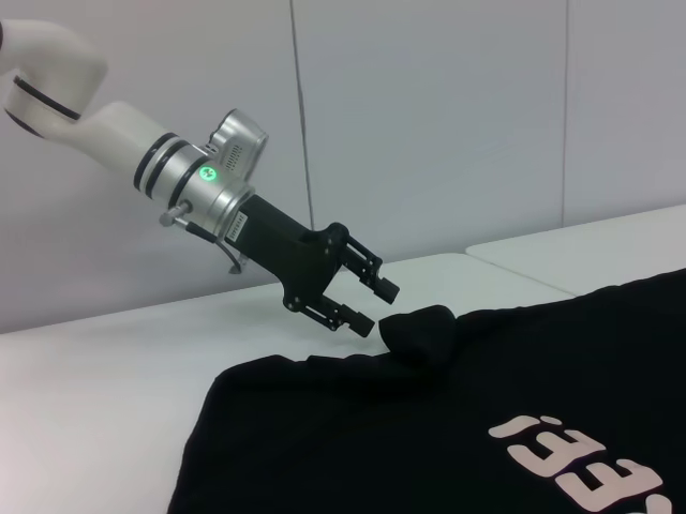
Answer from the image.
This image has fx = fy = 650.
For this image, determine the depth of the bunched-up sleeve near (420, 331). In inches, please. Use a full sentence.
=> Seen from the camera, the bunched-up sleeve near (420, 331) lies at a depth of 21.4 in.
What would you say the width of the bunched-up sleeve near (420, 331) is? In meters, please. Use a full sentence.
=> The real-world width of the bunched-up sleeve near (420, 331) is close to 0.061 m.
